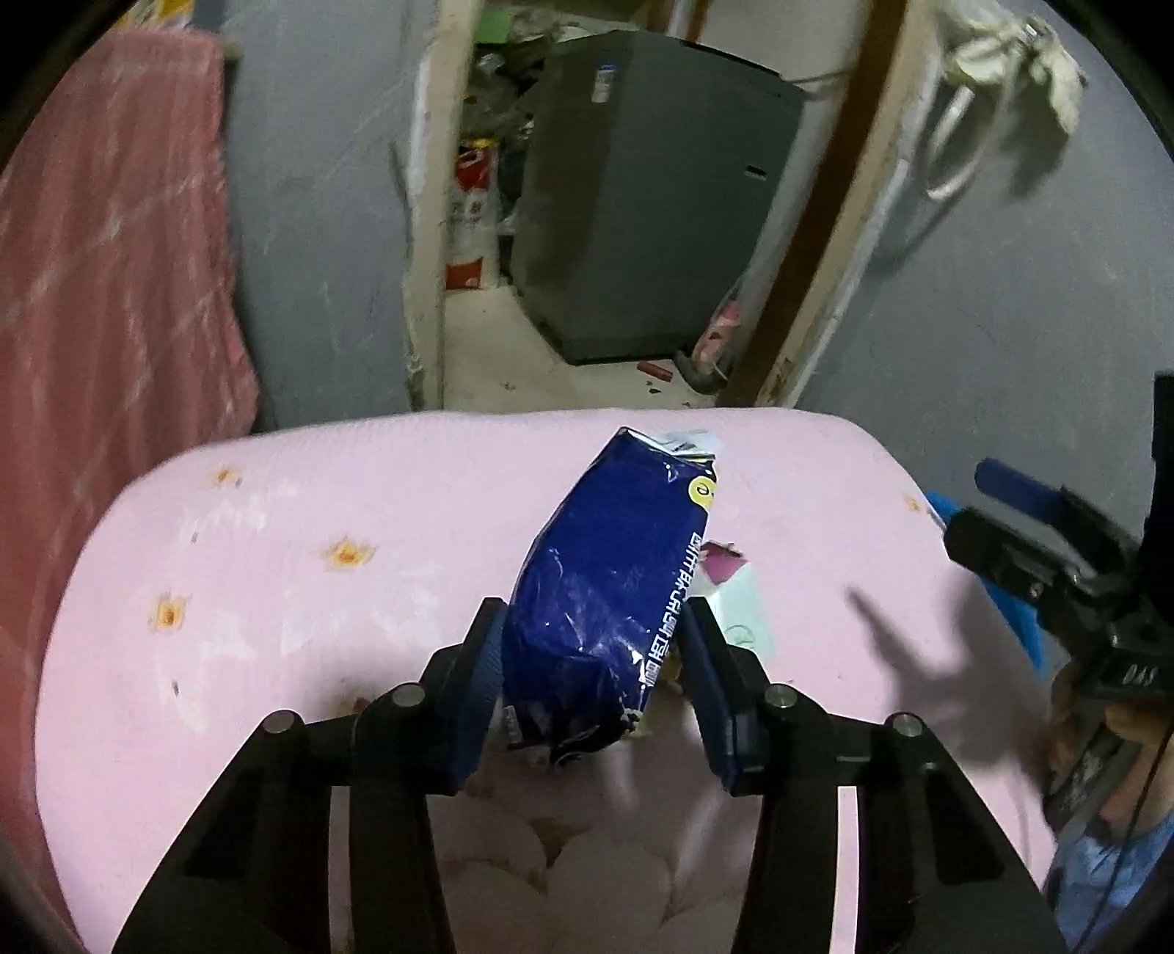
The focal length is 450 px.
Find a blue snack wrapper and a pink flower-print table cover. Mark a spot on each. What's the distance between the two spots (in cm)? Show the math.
Blue snack wrapper: pixel (605, 577), depth ≈ 11.5 cm
Pink flower-print table cover: pixel (299, 571), depth ≈ 12.0 cm
Gap across the image ≈ 9.6 cm
Depth gap = 12.0 - 11.5 = 0.5 cm
Total distance = sqrt(gap across the image^2 + depth gap^2) = sqrt(9.6^2 + 0.5^2) = 9.6 cm
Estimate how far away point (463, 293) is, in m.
1.317
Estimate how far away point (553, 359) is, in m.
1.148
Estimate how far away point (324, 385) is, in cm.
51.9
